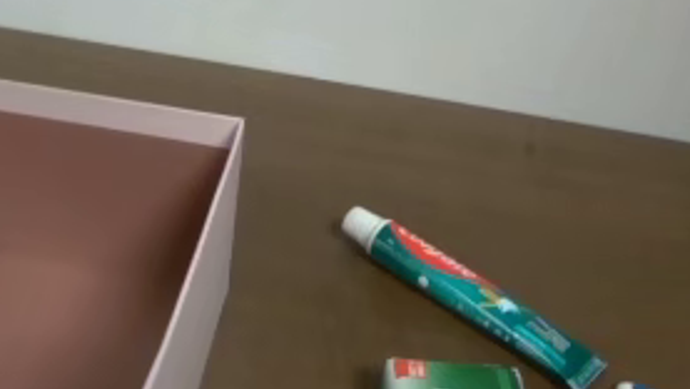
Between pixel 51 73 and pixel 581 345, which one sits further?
pixel 51 73

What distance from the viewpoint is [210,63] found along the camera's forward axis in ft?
2.045

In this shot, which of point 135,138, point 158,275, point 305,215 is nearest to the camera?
point 135,138

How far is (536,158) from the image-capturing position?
1.866 feet

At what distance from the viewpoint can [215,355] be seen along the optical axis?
351 mm

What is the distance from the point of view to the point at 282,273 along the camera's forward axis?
41.0 centimetres

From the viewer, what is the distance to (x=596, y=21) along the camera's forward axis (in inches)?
23.31

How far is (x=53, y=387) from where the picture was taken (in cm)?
32.0

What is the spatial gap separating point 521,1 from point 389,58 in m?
0.105

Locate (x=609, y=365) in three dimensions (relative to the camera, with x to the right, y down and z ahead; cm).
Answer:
(12.4, 8.0, 39.0)

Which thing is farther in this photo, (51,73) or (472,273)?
(51,73)

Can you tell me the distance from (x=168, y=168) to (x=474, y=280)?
0.512 feet

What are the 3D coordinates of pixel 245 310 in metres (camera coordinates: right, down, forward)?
(-0.047, 0.054, 0.380)

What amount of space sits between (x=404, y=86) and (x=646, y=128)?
0.189m

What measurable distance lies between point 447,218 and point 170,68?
0.251 m

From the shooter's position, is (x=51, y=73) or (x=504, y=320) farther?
(x=51, y=73)

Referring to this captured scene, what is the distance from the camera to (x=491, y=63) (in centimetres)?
61.4

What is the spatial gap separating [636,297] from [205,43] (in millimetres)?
362

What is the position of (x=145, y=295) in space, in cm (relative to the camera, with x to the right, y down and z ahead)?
(-9.3, 4.7, 37.3)

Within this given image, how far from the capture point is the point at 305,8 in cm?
60.1

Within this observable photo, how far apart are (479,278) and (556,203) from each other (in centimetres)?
14.4

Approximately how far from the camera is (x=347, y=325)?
383 millimetres

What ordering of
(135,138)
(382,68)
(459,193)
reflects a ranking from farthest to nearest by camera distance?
(382,68), (459,193), (135,138)
